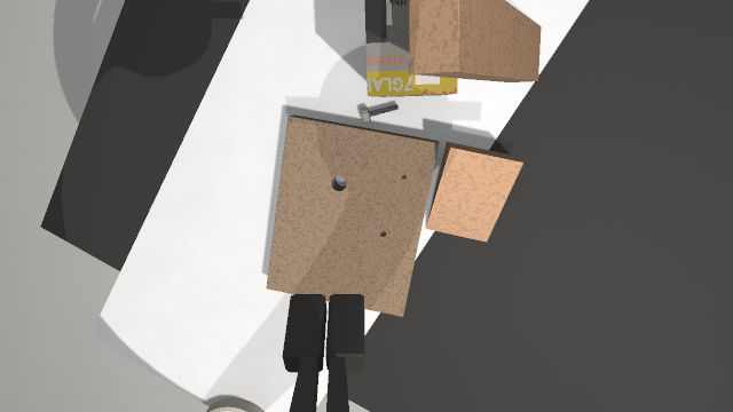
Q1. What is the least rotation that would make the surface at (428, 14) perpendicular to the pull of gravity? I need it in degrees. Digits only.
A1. 23

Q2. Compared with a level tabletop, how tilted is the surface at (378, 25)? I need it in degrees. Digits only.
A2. 0

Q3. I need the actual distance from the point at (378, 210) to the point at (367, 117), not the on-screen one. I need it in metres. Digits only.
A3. 0.090

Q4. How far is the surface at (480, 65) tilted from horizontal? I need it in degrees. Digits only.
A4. 67

